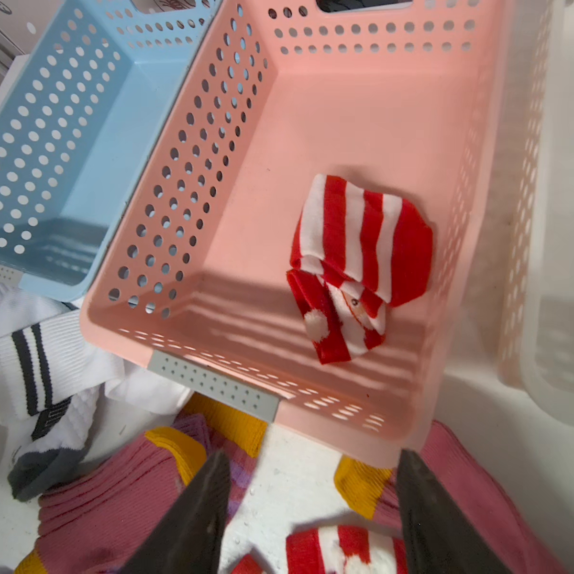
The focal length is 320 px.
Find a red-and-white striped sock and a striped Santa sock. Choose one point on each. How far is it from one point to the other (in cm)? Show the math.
Red-and-white striped sock: at (332, 548), depth ≈ 19.4 cm
Striped Santa sock: at (361, 256), depth ≈ 20.4 cm
Difference in the image plane ≈ 16.7 cm
Depth difference = 20.4 − 19.4 = 1.0 cm
Total distance = √(difference in the image plane² + depth difference²) = √(16.7² + 1.0²) = 16.7 cm
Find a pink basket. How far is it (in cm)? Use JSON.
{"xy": [364, 94], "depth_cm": 29.1}
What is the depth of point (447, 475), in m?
0.168
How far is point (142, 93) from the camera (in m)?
0.384
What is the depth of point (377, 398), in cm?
21.6
